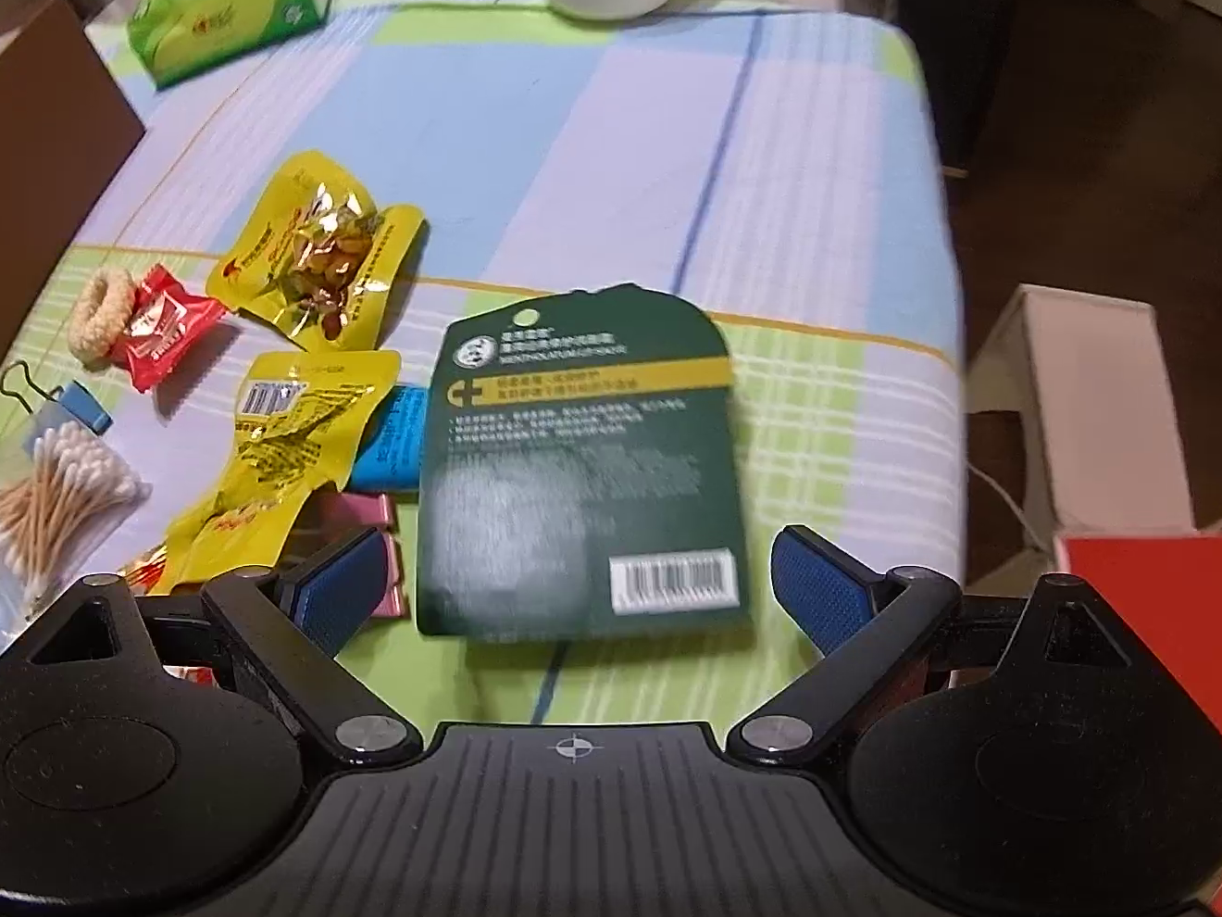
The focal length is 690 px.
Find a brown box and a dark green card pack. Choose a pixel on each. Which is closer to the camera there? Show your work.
Brown box: pixel (27, 159), depth ≈ 28.7 cm
Dark green card pack: pixel (577, 469), depth ≈ 19.8 cm
Comparison: 19.8 < 28.7
Closer: dark green card pack
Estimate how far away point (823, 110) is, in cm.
30.7
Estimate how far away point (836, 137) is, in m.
0.297
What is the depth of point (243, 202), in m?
0.322
